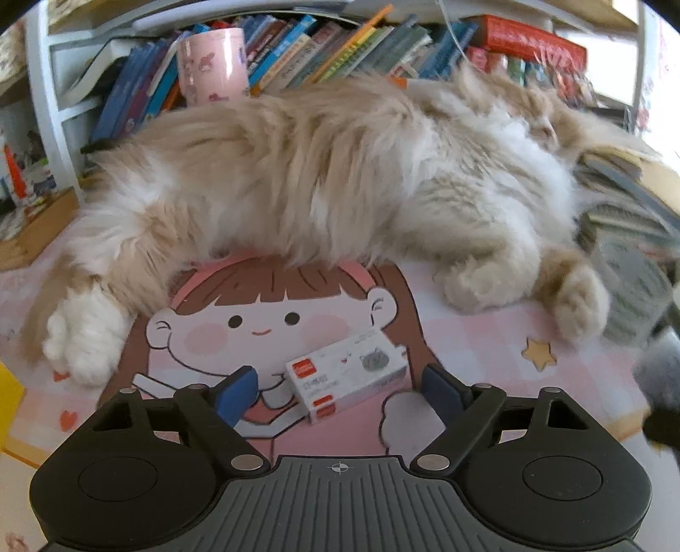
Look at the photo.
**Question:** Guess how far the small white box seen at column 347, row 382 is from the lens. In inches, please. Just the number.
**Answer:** 5.6

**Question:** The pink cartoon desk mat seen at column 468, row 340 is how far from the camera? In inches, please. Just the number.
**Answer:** 6.9

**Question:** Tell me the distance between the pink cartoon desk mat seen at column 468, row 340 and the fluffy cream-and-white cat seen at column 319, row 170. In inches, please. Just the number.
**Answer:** 5.5

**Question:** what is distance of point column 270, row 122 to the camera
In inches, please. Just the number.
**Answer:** 7.5

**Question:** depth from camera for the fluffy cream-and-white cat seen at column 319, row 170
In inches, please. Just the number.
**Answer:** 7.7

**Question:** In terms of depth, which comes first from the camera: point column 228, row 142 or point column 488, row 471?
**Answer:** point column 488, row 471

